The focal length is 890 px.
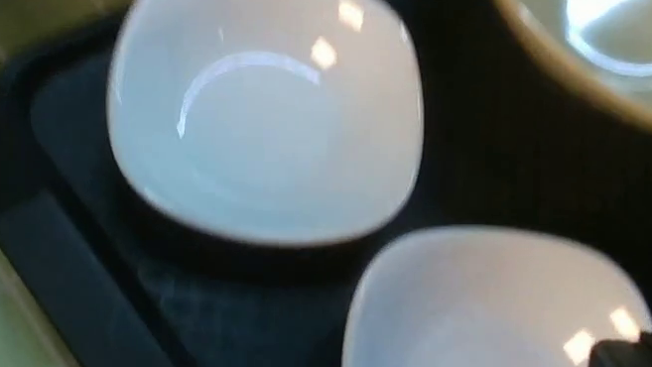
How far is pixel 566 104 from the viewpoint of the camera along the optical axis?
16.74 inches

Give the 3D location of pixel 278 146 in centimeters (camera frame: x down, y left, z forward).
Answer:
(-1.6, 2.0, 37.8)

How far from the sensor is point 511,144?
0.41 metres

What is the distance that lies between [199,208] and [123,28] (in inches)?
3.86

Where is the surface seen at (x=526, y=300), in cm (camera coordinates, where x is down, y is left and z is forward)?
(4.7, -8.1, 36.3)

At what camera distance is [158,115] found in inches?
14.43

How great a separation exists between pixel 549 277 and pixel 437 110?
0.09 meters

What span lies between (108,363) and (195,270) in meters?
0.05

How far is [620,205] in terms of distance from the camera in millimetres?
407

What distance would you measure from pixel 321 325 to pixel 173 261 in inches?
2.50

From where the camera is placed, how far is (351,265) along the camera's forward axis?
36.8 cm

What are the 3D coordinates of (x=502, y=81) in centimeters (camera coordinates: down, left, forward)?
(-4.8, -8.4, 42.4)

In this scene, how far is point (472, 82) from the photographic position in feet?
1.38

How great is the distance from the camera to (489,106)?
41.6cm

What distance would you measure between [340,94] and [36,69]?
129mm

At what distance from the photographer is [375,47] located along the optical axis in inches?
15.29

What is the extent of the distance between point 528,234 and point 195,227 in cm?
13.3

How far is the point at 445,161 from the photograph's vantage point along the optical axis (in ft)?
1.31
